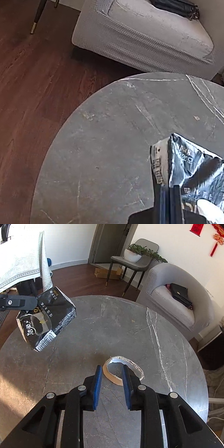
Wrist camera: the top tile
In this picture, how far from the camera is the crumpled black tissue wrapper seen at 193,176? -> 0.129 m
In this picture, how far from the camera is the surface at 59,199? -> 0.165 m
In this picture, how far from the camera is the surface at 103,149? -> 0.209 m
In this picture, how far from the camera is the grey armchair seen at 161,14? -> 1.003 m
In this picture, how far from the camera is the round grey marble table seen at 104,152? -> 0.208 m
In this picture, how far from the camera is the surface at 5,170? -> 0.694 m
